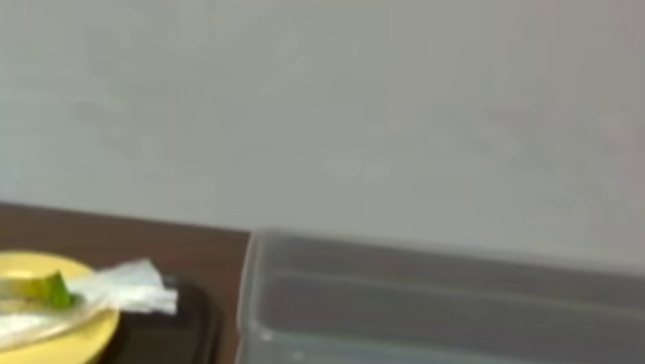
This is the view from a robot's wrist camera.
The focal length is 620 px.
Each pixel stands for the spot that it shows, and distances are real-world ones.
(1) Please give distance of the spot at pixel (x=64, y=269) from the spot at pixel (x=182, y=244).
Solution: ~13.2 centimeters
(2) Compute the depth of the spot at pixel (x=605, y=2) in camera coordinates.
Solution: ~57.7 centimeters
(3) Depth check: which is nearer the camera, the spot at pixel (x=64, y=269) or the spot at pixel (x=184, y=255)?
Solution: the spot at pixel (x=64, y=269)
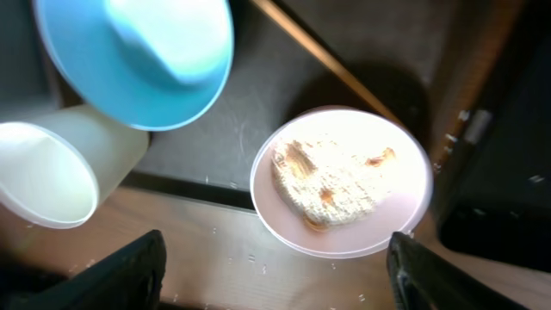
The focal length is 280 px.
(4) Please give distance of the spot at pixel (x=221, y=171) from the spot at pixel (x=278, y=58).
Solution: ~11.1 centimeters
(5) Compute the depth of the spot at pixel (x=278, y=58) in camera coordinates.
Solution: ~20.5 centimeters
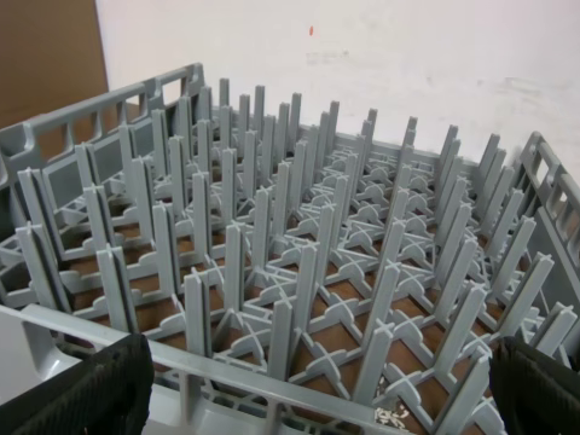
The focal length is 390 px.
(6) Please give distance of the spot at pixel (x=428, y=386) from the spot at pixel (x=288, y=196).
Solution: ~20.3 centimeters
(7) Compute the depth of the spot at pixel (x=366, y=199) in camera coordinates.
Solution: ~48.0 centimeters
